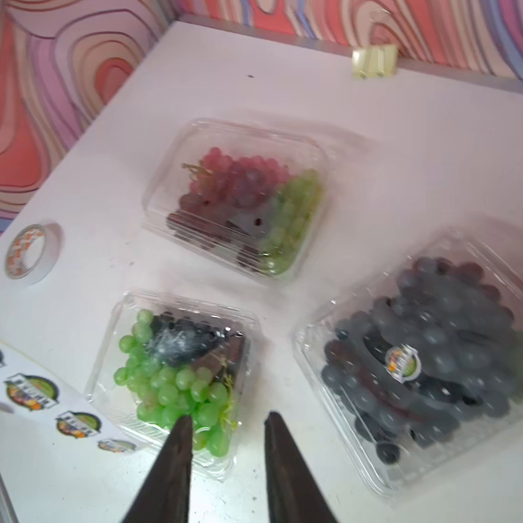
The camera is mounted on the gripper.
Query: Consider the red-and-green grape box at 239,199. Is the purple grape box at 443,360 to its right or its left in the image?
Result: Right.
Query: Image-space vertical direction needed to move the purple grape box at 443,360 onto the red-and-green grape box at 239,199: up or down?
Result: Up.
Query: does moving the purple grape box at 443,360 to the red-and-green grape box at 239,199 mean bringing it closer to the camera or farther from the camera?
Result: Farther.
